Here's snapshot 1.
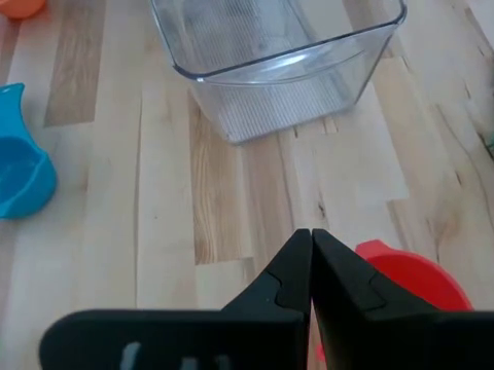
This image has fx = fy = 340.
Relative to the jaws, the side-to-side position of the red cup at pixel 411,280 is 6.9 cm to the right.
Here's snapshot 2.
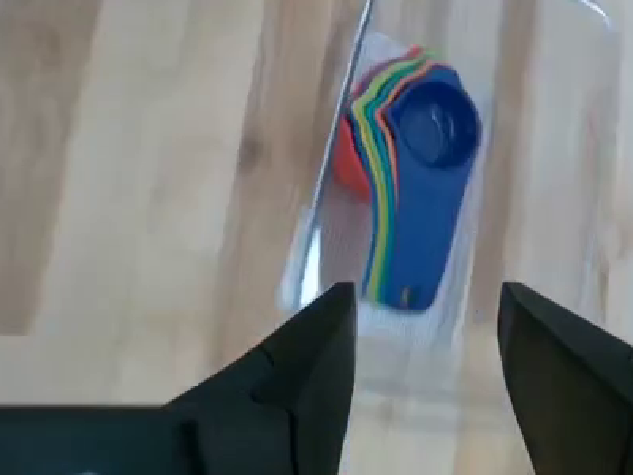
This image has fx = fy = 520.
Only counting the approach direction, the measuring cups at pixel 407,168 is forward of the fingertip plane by 15.8 cm.
